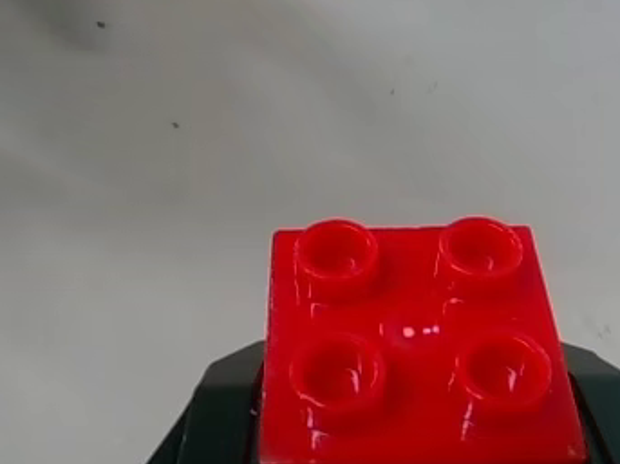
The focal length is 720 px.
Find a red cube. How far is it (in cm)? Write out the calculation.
Location: (422, 445)
Edges: (260, 407), (573, 402)
Size in the image = √((573 − 260)² + (407 − 402)²) = 313 px
Real size ≈ 3.1 cm
Distance from the camera = focal length × real size ÷ size in the image = 720 × 3.1 ÷ 313 = 7.1 cm
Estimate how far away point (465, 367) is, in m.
0.069
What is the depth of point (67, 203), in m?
0.147
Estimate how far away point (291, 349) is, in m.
0.075
